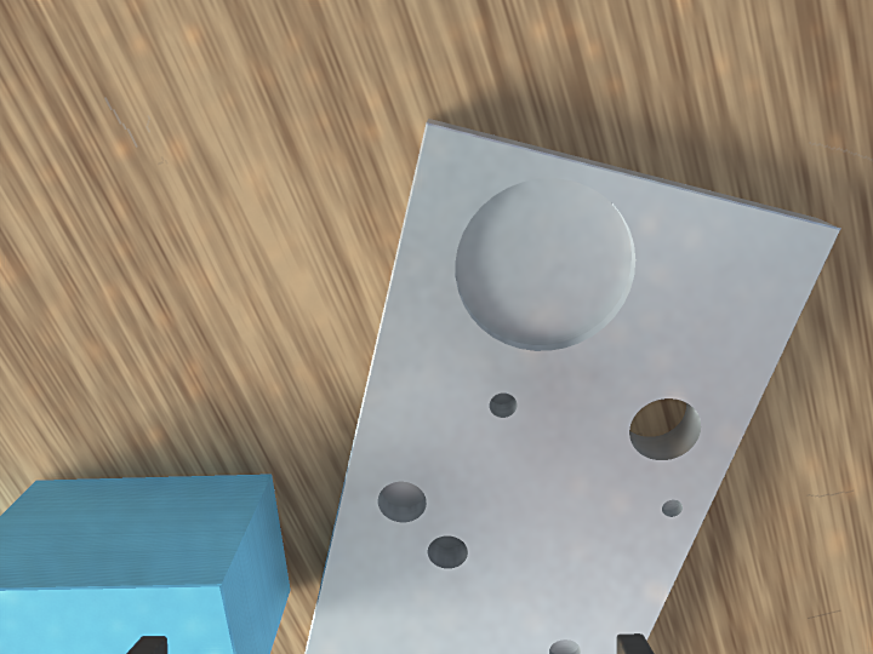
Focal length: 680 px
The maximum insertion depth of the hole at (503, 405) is 1 cm.
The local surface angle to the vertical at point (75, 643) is 90°.
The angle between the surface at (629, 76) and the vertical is 90°.
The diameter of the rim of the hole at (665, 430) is 2 cm.
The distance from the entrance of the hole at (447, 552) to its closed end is 1 cm.
